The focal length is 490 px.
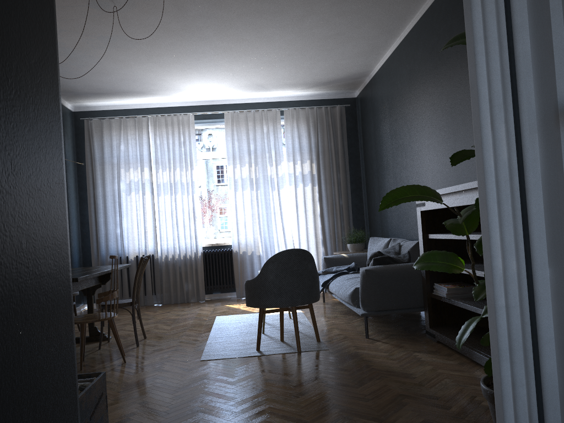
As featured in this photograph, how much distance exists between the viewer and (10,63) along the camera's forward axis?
1444mm

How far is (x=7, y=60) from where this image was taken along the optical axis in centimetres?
143

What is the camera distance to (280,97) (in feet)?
24.6

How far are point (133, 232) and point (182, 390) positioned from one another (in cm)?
445

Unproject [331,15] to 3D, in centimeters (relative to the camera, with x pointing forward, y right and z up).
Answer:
(473, 48, 197)

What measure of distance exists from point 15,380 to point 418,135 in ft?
14.7

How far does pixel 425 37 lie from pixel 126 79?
366cm

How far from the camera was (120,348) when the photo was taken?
12.7ft

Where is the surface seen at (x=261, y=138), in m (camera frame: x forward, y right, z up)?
(7.29, -0.31, 1.21)

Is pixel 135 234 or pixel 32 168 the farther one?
pixel 135 234

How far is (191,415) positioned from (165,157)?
16.8 ft

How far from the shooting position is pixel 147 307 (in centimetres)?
700

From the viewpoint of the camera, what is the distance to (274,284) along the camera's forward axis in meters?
3.82

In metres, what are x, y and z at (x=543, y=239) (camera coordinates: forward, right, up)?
(0.71, 0.38, -0.03)

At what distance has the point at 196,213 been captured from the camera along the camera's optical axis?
7.17m

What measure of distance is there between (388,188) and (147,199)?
11.4 feet

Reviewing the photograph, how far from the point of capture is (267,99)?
7486mm

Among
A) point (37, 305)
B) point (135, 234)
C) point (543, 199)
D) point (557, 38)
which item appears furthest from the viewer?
point (135, 234)

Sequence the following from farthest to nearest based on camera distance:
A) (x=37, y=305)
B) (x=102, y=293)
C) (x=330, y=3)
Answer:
(x=330, y=3)
(x=102, y=293)
(x=37, y=305)

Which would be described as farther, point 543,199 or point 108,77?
point 108,77

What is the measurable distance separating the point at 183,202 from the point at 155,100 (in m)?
1.57

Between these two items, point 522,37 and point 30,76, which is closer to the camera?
point 522,37

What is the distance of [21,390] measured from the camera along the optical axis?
1373 millimetres
